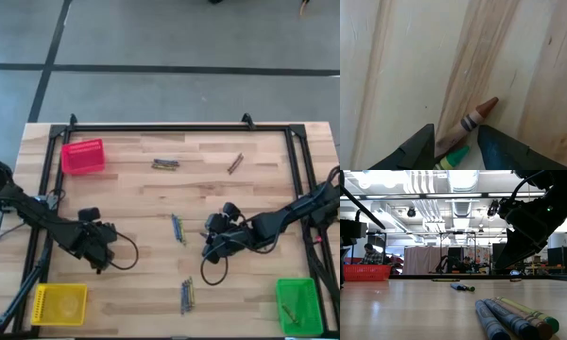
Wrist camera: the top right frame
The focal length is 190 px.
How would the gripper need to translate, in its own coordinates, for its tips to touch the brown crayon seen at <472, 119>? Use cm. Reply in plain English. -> 0.7 cm to the right, 1.0 cm up and 0.4 cm back from the fingertips.
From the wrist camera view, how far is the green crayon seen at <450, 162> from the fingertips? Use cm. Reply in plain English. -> Distance is 1.7 cm.
